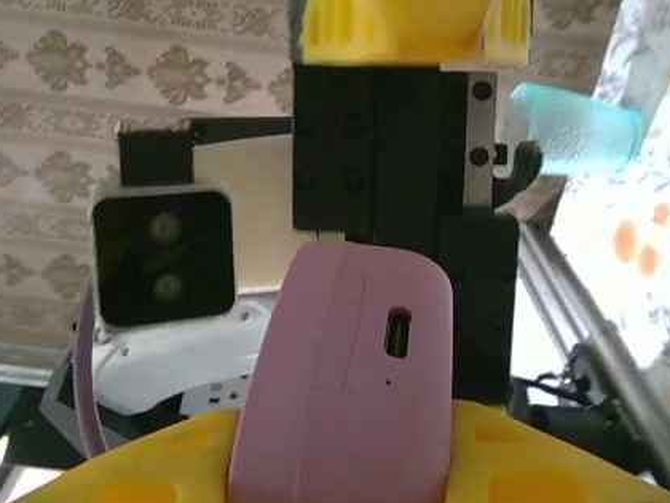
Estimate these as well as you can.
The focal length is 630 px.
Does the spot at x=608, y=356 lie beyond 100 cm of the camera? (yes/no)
no

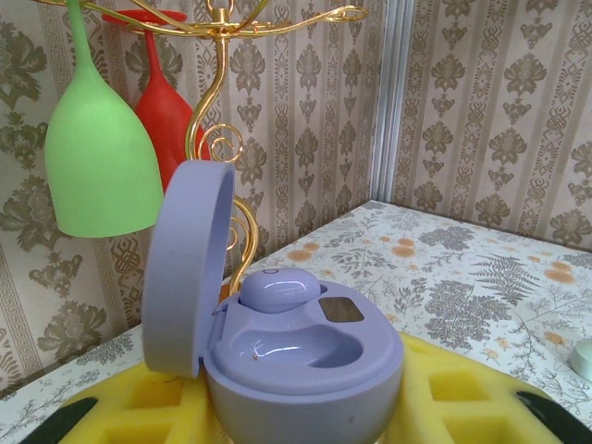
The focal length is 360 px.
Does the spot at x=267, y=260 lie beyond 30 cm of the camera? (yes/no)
yes

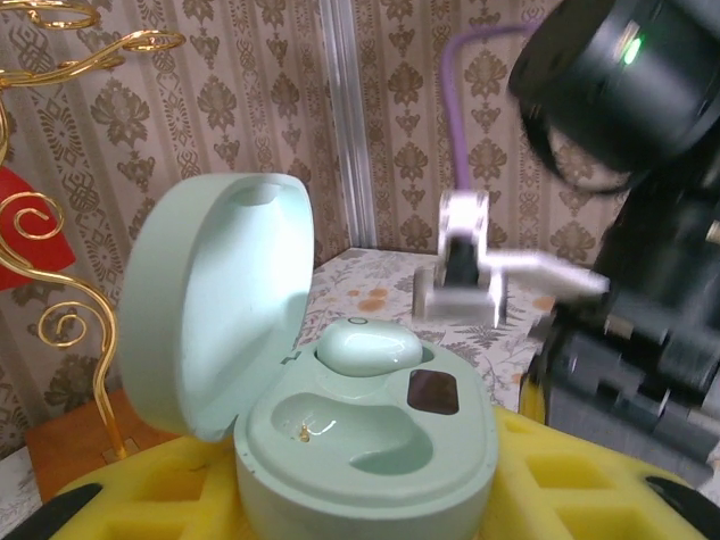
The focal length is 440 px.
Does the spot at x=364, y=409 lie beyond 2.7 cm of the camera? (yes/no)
yes

